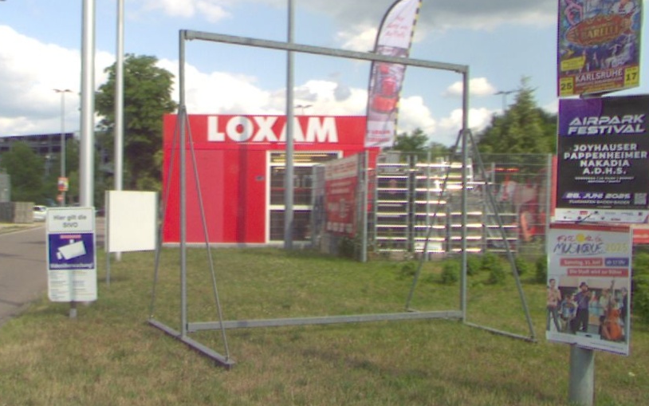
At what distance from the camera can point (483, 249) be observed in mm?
17558

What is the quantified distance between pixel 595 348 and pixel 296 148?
16.6 meters

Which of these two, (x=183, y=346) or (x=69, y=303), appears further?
(x=69, y=303)

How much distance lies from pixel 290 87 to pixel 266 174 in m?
2.59

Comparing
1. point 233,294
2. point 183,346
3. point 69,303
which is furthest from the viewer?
point 233,294

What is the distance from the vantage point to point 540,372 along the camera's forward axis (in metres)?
7.21

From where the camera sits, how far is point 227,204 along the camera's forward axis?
21.8 m

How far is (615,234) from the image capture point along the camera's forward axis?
5761mm

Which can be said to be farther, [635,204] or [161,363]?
[161,363]

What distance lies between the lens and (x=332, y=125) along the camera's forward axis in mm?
22344

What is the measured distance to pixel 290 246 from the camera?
20429 mm

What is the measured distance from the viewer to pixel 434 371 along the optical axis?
22.5 ft

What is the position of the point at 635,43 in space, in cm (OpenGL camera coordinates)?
(199, 100, -570)

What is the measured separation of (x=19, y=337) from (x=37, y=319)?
107 cm

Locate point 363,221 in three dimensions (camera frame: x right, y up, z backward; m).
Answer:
(0.76, -0.38, -16.76)

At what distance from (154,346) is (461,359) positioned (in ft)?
9.42

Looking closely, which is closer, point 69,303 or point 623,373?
point 623,373

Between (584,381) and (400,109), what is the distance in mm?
11145

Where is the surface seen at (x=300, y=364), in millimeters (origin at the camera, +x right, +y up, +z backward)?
(-232, -1395, -7062)

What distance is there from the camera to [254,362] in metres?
6.90

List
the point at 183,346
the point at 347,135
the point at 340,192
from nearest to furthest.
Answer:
the point at 183,346, the point at 340,192, the point at 347,135

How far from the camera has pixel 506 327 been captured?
9.76 m

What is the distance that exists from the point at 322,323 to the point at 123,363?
3.01 metres
